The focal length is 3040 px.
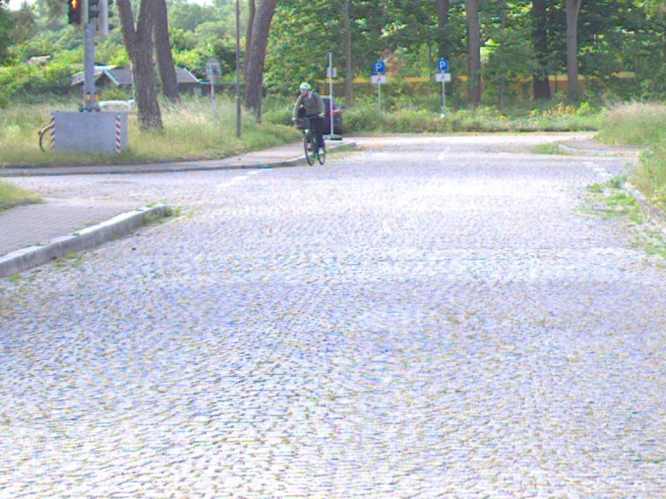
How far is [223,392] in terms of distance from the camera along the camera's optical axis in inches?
589

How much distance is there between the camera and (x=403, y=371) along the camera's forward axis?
15.9 meters

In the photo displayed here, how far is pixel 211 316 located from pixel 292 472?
308 inches

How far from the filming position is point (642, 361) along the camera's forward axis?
16.5m

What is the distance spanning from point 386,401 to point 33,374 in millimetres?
2834

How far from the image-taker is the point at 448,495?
11.2 metres

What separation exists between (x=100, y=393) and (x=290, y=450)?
279 centimetres

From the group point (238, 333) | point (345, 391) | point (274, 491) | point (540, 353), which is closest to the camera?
point (274, 491)

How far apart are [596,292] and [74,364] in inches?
228

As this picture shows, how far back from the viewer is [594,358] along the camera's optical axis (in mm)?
16759

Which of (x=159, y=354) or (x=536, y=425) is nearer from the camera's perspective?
(x=536, y=425)

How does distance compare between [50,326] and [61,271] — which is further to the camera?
[61,271]

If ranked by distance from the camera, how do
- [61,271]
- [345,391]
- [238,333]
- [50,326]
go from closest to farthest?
[345,391], [238,333], [50,326], [61,271]

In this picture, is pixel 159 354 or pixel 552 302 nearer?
pixel 159 354

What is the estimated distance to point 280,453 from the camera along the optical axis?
12617 millimetres

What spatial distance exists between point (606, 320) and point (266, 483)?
7.91 meters

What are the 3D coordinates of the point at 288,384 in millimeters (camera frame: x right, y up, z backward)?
(-223, -674, -15392)

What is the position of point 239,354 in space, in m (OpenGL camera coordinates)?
(-0.52, -0.58, -17.08)

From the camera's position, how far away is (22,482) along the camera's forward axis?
11.9m

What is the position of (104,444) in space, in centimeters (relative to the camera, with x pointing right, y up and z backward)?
(-97, -82, -1302)

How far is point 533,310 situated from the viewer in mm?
20027

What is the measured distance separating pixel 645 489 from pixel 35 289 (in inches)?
496

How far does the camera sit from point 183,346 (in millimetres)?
17744
